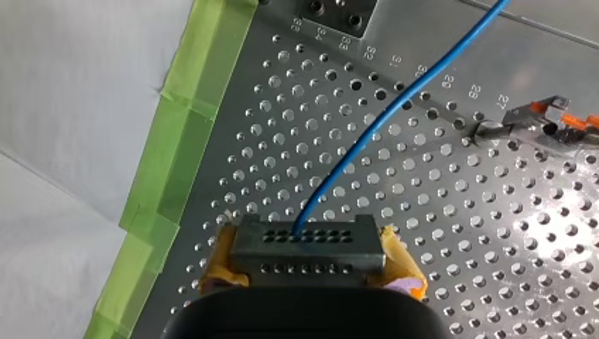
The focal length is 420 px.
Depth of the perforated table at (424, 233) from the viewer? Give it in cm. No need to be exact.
32 cm.

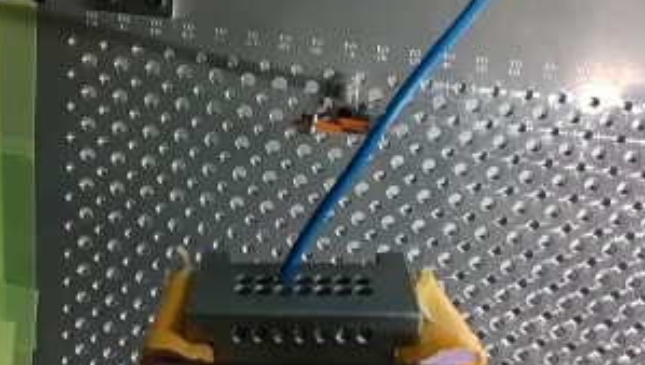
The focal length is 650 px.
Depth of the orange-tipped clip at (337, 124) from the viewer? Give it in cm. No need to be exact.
25 cm.

